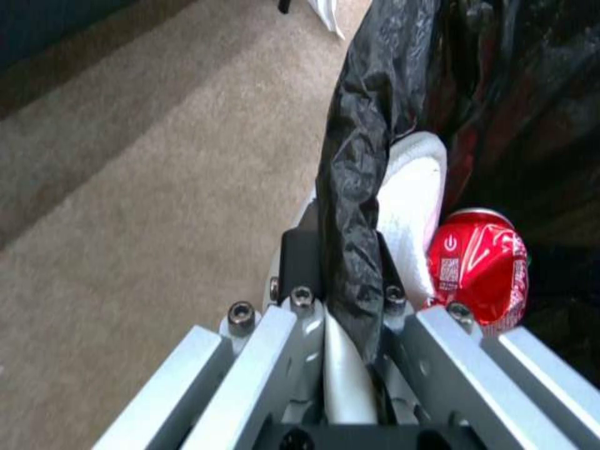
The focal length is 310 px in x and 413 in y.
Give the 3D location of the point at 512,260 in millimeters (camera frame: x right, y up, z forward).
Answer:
(135, -17, 189)

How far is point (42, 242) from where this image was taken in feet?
1.223

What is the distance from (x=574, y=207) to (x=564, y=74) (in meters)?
0.064

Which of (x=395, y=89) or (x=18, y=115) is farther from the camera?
(x=18, y=115)

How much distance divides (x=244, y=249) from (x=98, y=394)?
8.70 inches

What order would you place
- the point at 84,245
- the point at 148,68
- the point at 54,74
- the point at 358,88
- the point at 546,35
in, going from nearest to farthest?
1. the point at 358,88
2. the point at 546,35
3. the point at 84,245
4. the point at 54,74
5. the point at 148,68

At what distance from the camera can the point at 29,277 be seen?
14.02 inches

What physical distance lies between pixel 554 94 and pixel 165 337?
1.352 ft

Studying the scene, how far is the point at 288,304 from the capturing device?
0.099m

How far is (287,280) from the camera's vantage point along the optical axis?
0.346 ft

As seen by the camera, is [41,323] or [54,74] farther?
[54,74]

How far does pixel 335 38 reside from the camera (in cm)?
73.1

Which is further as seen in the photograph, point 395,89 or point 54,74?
point 54,74

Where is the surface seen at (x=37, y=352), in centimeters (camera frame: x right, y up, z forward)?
(-28.9, -10.5, 33.5)

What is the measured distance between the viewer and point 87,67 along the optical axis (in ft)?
1.562

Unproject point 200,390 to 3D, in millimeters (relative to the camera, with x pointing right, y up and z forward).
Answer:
(-24, -30, 75)

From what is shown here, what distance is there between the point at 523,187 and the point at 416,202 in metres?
0.106

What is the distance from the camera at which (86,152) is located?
430 millimetres

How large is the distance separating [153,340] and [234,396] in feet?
1.191

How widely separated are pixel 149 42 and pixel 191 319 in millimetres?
382

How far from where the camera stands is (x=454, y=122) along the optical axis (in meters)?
0.176

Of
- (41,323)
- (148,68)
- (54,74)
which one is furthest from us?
(148,68)

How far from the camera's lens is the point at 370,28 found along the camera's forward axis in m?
0.115
